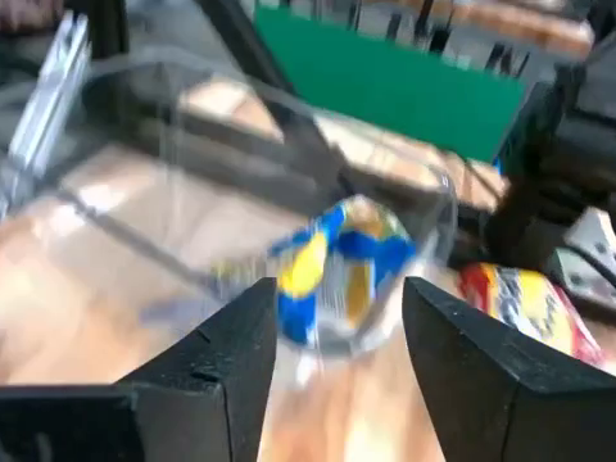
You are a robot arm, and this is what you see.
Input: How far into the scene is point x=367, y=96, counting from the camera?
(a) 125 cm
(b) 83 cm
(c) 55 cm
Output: a
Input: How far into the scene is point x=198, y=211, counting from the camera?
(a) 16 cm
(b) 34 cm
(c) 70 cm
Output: b
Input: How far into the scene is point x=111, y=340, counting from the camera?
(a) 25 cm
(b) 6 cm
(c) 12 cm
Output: a
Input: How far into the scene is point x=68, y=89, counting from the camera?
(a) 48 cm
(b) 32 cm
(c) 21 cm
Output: b
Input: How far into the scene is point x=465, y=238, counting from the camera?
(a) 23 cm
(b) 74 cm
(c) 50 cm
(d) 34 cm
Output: d
